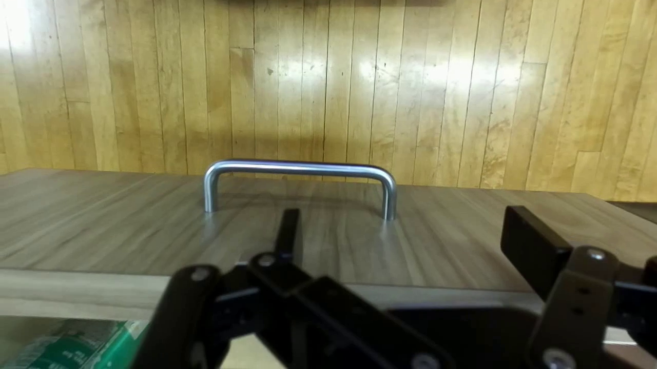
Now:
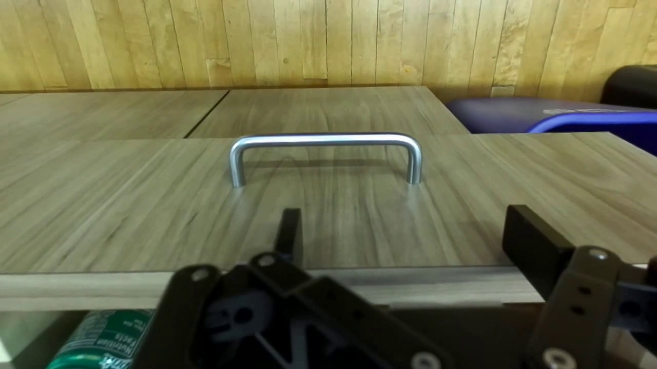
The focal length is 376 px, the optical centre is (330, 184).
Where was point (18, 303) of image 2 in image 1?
out of view
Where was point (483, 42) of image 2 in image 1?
[466, 173]
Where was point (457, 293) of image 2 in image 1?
out of view
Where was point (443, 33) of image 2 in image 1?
[429, 162]
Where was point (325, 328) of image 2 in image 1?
on the gripper
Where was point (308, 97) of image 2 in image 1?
hidden
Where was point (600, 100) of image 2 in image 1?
hidden
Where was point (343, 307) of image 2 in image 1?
on the gripper
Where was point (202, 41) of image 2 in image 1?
[209, 157]
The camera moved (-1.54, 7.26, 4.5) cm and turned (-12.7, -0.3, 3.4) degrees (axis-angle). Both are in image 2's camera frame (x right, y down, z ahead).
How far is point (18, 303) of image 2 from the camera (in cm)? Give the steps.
In image 1: out of view, so can't triangulate
Depth by eye ~ 17.2 cm
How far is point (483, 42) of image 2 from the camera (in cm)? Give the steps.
In image 1: (466, 173)
Lens distortion: small
Corrected for the turn = (466, 173) rotated by (12.7, 0.3, -3.4) degrees = (469, 79)
Shift in y = 79 - 42 = 37 px
Pixels from centre = 79 - 184 = -105 px
Depth = (focal length * move down - pixels from centre * move ahead) / shift = (376 * 7.26 - (-105) * 4.5) / 37 = (2729.76 - (-472.5)) / 37 = 3202.26 / 37 = 86.5 cm
